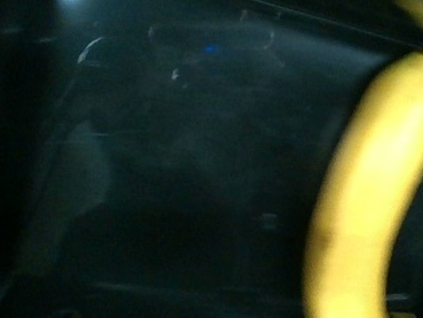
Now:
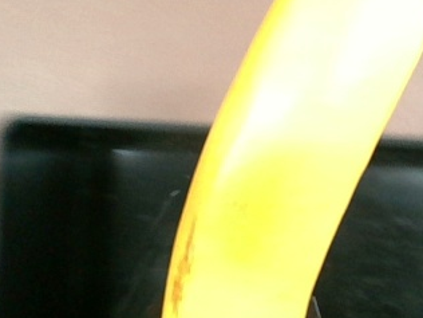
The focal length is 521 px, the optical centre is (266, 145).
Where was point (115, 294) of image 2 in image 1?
[23, 144]
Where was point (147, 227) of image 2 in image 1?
[59, 50]
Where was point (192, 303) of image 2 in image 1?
moved
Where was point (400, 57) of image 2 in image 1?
moved
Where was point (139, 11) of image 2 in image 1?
out of view
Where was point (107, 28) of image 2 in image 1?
out of view
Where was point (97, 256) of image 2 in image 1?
out of view
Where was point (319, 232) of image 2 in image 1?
moved
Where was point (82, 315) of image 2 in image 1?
out of view
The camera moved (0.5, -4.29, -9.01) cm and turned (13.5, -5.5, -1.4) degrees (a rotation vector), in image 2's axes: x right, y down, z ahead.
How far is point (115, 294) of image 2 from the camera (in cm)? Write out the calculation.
Match in image 1: (23, 144)
Lens distortion: small
Corrected for the turn = (23, 144) rotated by (-13.5, 5.5, 1.4) degrees = (75, 261)
Shift in x = 75 - 115 = -40 px
Pixels from centre = 75 - 266 = -191 px
Depth = (focal length * move right - pixels from centre * move ahead) / shift = (521 * 0.5 - (-191) * (-9.01)) / (-40) = (260.5 - 1720.91) / (-40) = -1460.41 / (-40) = 36.5 cm
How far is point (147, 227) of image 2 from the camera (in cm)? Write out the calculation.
Match in image 1: (59, 50)
Lens distortion: small
Corrected for the turn = (59, 50) rotated by (-13.5, 5.5, 1.4) degrees = (119, 171)
Shift in y = 171 - 227 = -56 px
Pixels from centre = 171 - 145 = 26 px
Depth = (focal length * move down - pixels from centre * move ahead) / shift = (521 * (-4.29) - 26 * (-9.01)) / (-56) = (-2235.09 - (-234.26)) / (-56) = -2000.83 / (-56) = 35.7 cm
